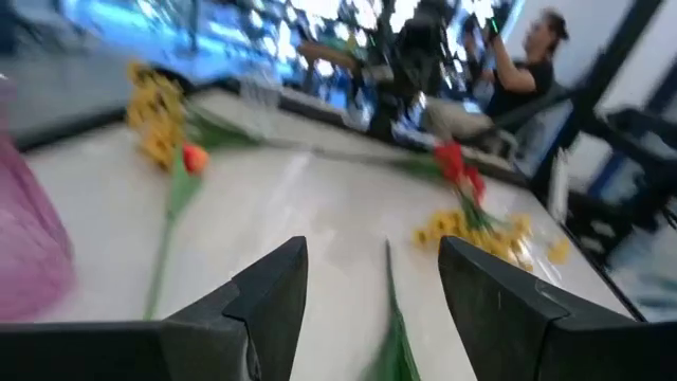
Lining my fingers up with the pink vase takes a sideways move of 20 cm left.
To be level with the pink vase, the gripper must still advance 9 cm.
